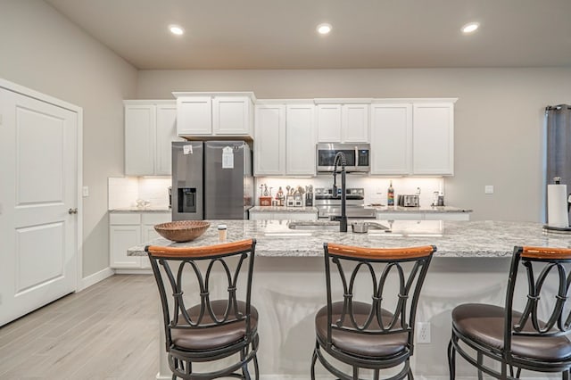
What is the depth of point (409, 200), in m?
4.156
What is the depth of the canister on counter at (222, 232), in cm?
162.7
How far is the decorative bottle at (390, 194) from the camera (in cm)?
428.9
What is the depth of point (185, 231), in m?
1.536
